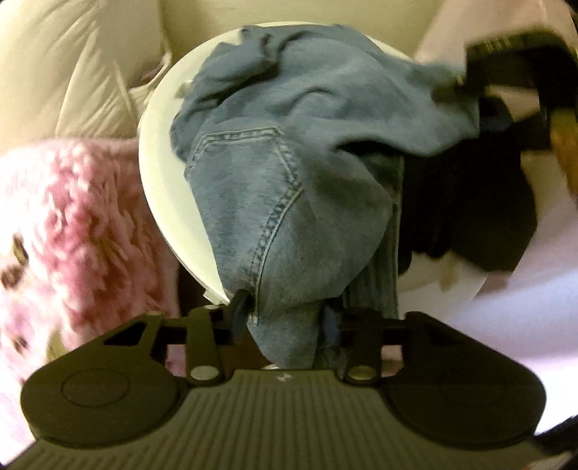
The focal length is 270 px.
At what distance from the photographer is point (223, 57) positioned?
265 mm

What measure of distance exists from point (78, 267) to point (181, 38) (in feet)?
1.45

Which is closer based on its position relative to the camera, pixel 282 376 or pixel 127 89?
pixel 282 376

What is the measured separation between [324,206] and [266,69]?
188 millimetres

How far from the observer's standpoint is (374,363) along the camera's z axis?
65mm

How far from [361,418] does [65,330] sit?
0.920 ft

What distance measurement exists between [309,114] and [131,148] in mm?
303

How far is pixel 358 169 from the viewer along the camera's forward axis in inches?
5.24

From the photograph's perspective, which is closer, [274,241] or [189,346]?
[189,346]

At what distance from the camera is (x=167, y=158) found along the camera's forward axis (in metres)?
0.24

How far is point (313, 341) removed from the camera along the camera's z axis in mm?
138

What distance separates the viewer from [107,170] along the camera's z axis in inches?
11.32

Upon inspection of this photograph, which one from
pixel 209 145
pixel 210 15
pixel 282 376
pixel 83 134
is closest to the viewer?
pixel 282 376

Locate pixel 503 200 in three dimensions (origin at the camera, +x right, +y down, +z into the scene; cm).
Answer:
(22.1, -3.3, 20.9)

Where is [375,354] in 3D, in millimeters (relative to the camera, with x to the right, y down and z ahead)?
(26, 35, 69)

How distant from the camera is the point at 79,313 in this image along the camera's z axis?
205 millimetres

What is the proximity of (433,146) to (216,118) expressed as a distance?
18.4 centimetres

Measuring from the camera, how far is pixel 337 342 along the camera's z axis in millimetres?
95

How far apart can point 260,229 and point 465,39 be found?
442 mm

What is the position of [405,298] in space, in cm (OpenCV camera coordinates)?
(10.9, 5.9, 22.7)

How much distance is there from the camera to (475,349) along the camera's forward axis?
0.199 feet

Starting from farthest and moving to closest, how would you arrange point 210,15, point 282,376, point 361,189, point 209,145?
point 210,15 > point 209,145 > point 361,189 > point 282,376

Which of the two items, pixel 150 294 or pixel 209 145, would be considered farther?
pixel 150 294
